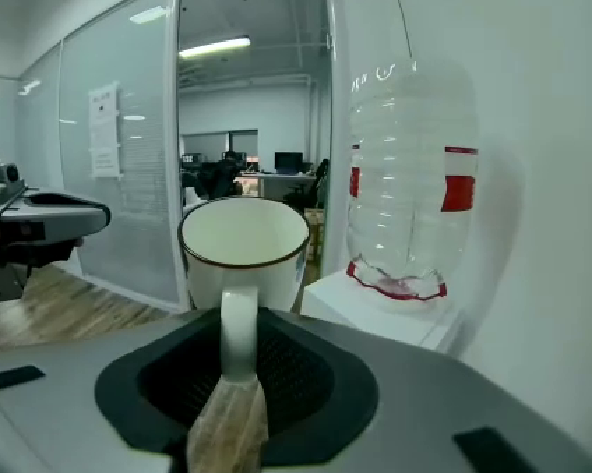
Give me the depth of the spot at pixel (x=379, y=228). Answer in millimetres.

Close to 411 mm.

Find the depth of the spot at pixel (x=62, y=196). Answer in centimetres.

The camera is 13.4 cm from the spot at pixel (x=62, y=196).

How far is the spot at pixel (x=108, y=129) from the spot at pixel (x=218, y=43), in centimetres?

roughly 244.3 cm

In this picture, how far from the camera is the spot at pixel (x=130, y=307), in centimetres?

It's 132.8 cm away.

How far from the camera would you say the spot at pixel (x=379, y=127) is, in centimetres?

Roughly 34.4 cm.

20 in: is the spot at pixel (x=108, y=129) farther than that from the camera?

yep

